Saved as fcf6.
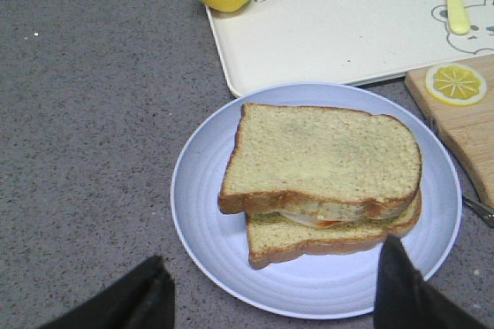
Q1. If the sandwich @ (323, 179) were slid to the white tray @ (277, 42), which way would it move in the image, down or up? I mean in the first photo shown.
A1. Up

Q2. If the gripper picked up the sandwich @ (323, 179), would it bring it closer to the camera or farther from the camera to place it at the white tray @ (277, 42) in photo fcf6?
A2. Farther

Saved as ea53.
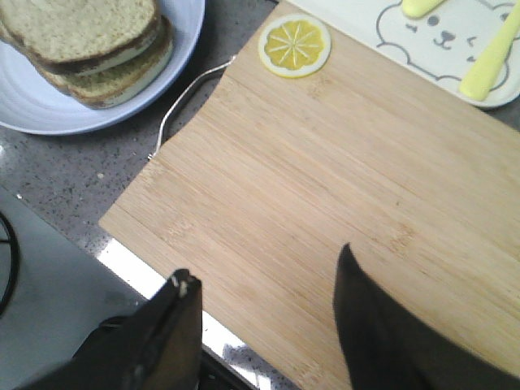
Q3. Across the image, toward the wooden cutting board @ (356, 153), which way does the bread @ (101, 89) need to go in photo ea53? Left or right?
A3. Right

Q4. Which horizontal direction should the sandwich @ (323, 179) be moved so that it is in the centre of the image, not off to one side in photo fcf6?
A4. Left

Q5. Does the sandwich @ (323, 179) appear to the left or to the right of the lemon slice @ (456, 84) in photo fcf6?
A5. Left

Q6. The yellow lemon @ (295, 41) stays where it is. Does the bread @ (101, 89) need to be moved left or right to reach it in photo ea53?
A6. Right

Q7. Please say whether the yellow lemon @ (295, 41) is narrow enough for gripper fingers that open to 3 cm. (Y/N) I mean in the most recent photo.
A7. N

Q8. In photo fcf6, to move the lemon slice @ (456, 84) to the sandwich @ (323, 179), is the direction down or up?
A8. Down

